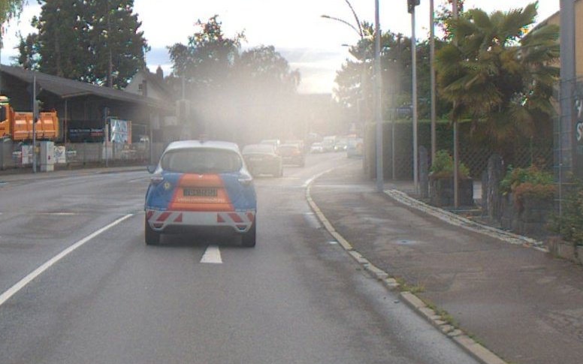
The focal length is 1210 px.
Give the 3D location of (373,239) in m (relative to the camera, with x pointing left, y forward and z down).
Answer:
(-1.24, 18.80, 0.83)

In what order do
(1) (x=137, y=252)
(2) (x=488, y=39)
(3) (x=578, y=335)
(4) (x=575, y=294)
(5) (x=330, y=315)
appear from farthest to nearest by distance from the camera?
(2) (x=488, y=39) → (1) (x=137, y=252) → (4) (x=575, y=294) → (5) (x=330, y=315) → (3) (x=578, y=335)

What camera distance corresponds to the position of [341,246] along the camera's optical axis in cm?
1786

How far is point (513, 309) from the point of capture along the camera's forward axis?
1080 centimetres

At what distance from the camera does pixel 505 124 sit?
2410 centimetres

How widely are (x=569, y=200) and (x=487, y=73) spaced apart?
9345 mm

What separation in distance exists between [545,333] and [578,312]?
1.07 m

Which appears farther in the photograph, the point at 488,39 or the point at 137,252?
the point at 488,39

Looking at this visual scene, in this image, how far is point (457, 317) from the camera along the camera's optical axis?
10.4 metres

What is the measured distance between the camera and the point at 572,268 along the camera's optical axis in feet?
44.2

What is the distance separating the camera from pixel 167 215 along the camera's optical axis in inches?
689

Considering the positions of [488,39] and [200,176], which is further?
[488,39]

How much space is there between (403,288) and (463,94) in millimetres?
11897

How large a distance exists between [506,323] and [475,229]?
956 centimetres

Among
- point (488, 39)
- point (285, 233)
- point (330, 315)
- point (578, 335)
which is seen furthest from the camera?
point (488, 39)

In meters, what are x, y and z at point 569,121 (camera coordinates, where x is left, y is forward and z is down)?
(-3.41, 15.37, -0.72)

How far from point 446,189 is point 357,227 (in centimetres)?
658

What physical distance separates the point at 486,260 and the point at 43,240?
21.7 ft

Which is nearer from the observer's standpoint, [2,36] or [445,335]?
[445,335]

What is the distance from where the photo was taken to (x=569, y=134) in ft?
50.5

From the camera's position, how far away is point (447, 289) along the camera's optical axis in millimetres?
12124

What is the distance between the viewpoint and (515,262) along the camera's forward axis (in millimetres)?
14491

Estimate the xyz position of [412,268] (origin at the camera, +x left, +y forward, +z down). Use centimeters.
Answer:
(-140, 1447, 96)
